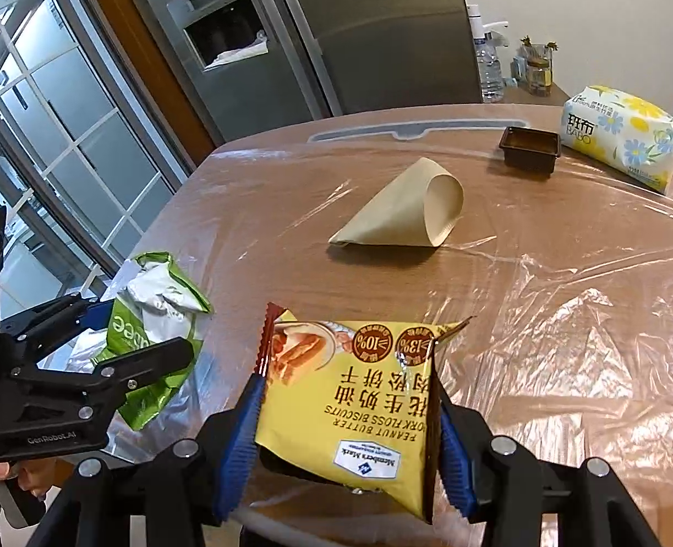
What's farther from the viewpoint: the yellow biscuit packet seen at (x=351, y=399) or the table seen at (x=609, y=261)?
table
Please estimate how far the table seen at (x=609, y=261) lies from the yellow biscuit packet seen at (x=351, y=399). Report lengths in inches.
8.1
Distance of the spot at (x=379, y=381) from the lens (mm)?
102
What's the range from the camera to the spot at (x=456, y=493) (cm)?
6.8
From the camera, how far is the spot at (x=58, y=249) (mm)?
692
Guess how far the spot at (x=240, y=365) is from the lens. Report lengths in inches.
8.8
